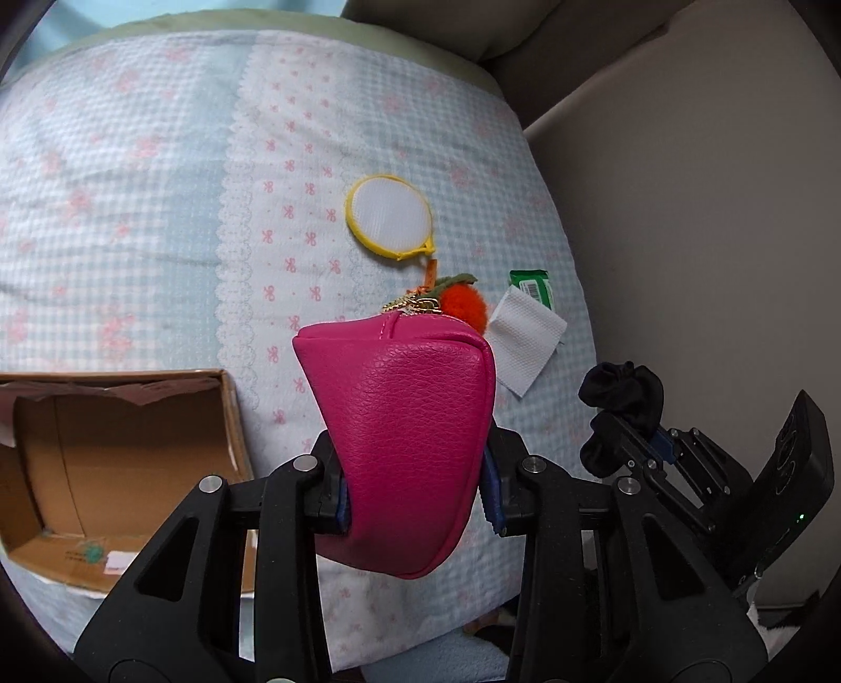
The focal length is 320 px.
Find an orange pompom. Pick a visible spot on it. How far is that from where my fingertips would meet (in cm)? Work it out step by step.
Where the fingertips would meet: pixel (421, 405), depth ~ 13.1 cm
Orange pompom: pixel (460, 300), depth ~ 32.6 cm
Forward = object depth - fingertip depth = 32.6 - 13.1 = 19.5 cm
Right of the fingertips ~ 3.9 cm
Down from the fingertips ~ -5.6 cm
Distance = sqrt(forward**2 + right**2 + down**2) = sqrt(19.5**2 + 3.9**2 + (-5.6)**2) = 20.7 cm
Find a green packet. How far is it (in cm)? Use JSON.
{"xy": [532, 283], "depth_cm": 42.9}
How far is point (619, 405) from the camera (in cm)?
16.3
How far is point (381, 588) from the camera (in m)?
0.269
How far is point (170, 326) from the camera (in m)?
0.239
